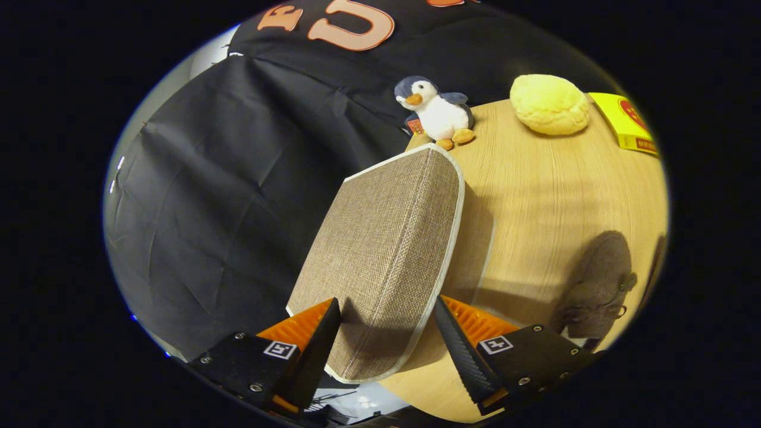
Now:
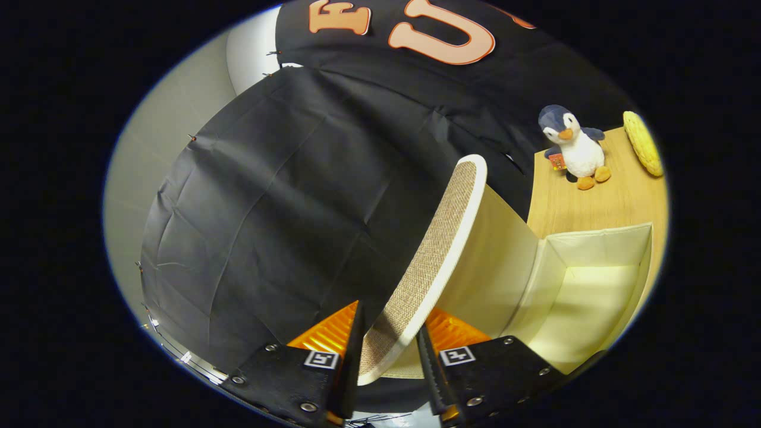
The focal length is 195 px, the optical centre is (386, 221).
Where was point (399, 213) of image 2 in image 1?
[287, 178]
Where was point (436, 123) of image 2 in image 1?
[336, 101]
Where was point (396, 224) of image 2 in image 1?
[284, 187]
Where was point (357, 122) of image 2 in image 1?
[267, 101]
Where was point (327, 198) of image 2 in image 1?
[231, 166]
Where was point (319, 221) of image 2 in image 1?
[223, 186]
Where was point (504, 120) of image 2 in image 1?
hidden
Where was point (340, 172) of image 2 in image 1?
[244, 144]
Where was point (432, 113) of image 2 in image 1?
[335, 93]
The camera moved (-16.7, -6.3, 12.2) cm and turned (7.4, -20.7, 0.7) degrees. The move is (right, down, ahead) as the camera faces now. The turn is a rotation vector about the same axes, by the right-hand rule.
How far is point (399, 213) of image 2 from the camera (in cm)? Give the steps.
In image 1: (287, 178)
Lens distortion: too large to triangulate
Estimated depth ≈ 67.1 cm
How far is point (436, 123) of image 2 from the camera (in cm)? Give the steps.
In image 1: (336, 101)
Lens distortion: too large to triangulate
Estimated depth ≈ 69.0 cm
